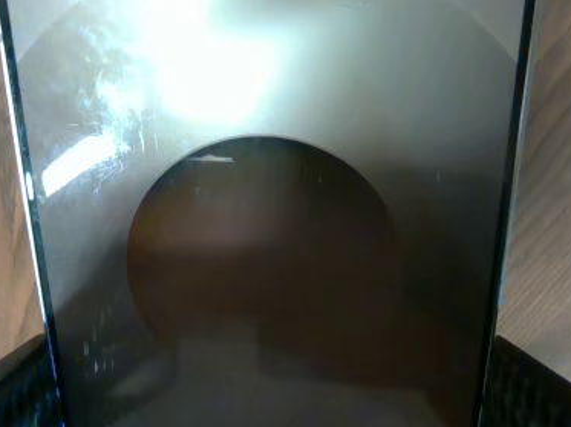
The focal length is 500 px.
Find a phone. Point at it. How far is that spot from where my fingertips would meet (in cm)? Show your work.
Where the fingertips would meet: pixel (273, 365), depth ≈ 9.5 cm
Phone: pixel (268, 78), depth ≈ 7.5 cm
Forward = object depth - fingertip depth = 7.5 - 9.5 = -2.0 cm
Right of the fingertips ≈ 0.0 cm
Down from the fingertips ≈ -5.0 cm
Distance = sqrt(forward^2 + right^2 + down^2) = sqrt((-2.0)^2 + 0.0^2 + (-5.0)^2) = 5.4 cm
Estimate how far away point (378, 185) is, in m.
0.08
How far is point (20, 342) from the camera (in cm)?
24.6
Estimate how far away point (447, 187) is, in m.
0.08
